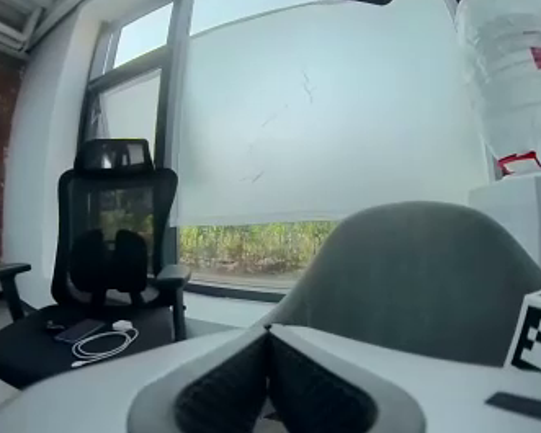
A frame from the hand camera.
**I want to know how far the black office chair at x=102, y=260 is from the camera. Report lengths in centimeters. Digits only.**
85.4

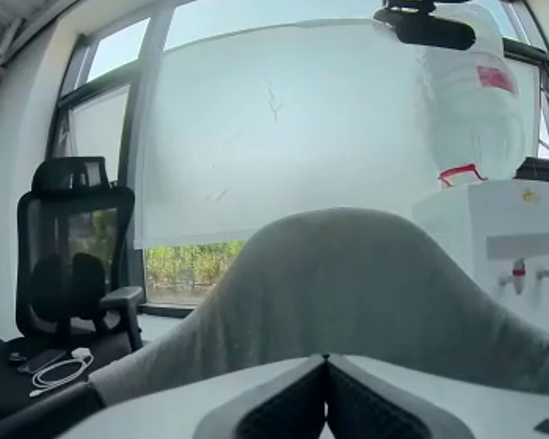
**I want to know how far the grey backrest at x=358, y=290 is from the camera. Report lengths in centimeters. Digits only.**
28.9

